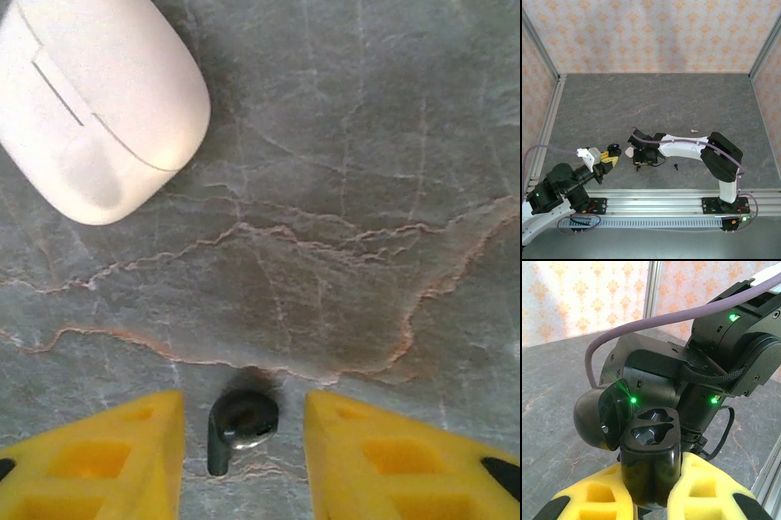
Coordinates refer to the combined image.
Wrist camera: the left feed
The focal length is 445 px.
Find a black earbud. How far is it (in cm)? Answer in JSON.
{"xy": [238, 425], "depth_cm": 10.8}
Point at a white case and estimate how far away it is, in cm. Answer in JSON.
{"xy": [97, 93], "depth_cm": 8.1}
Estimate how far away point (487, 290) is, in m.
0.09
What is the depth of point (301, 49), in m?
0.09
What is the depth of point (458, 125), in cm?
8.1
